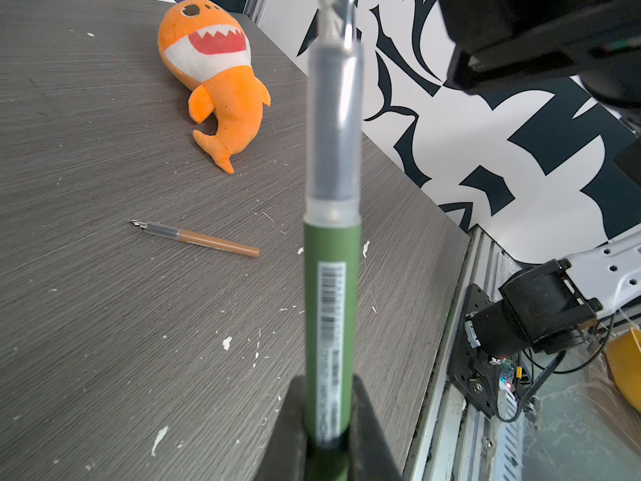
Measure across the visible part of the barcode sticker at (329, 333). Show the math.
Physical size ≈ 4.1 cm
Endpoints: (326, 446), (331, 262)
Size in pixels = sqrt((331 - 326)^2 + (446 - 262)^2) = 184 px
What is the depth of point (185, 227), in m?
0.303
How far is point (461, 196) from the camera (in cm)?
67.9
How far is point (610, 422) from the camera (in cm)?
48.8
